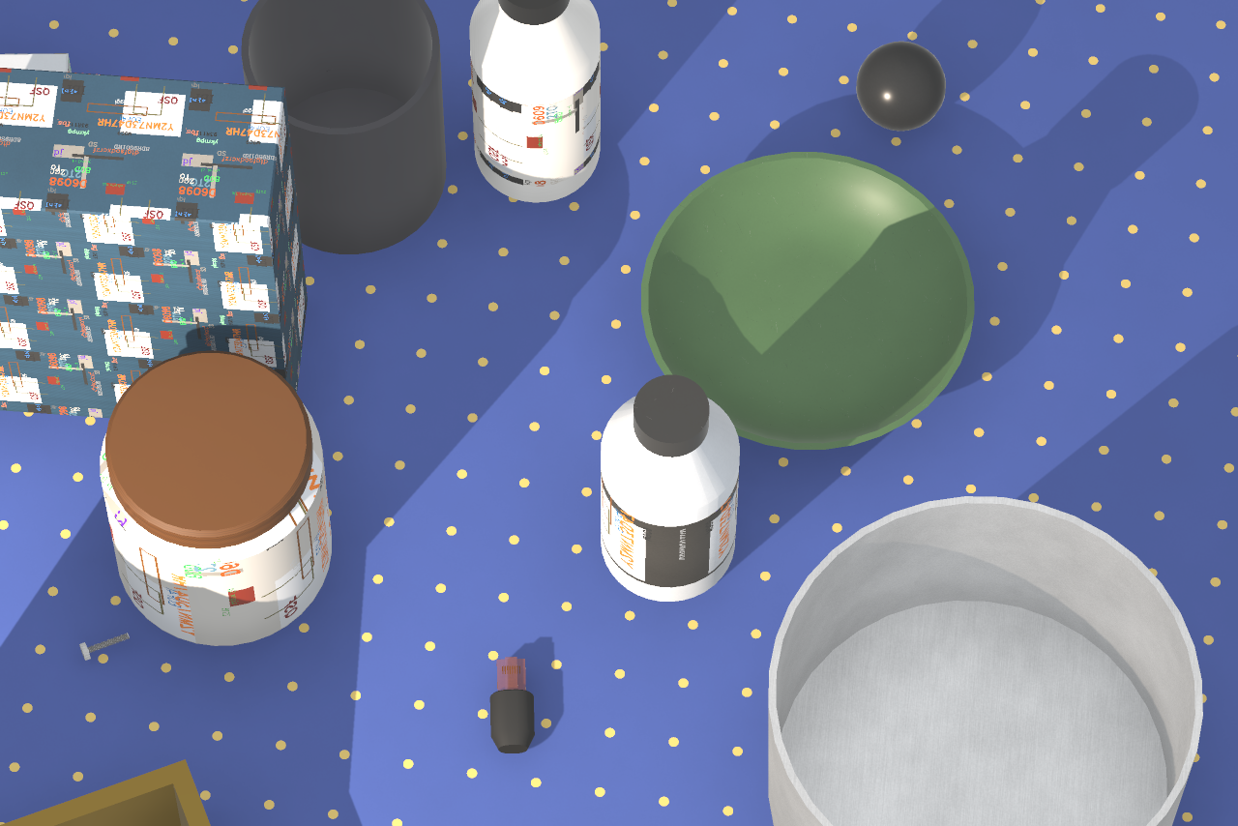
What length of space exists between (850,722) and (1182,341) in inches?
8.91

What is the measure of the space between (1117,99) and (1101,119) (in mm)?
12

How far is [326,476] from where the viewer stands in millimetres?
2299

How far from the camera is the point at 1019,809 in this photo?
223.2 centimetres

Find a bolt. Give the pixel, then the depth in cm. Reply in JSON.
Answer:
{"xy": [101, 645], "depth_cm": 226.1}

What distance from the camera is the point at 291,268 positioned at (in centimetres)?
225.0

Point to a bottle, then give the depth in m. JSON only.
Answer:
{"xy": [668, 490], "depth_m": 2.190}

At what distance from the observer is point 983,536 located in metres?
2.217

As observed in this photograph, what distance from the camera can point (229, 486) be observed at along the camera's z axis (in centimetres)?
217.8

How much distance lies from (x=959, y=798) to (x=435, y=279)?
0.321 m

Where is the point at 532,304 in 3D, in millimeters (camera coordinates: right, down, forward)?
(-37, -46, 2334)

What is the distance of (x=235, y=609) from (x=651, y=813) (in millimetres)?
187

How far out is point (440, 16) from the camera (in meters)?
2.394

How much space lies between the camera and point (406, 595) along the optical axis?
2276 mm

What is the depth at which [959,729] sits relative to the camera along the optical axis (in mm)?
2247

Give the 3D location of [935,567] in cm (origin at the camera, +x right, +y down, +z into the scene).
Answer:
(12.8, 6.3, 224.0)

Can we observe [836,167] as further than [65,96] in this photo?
Yes
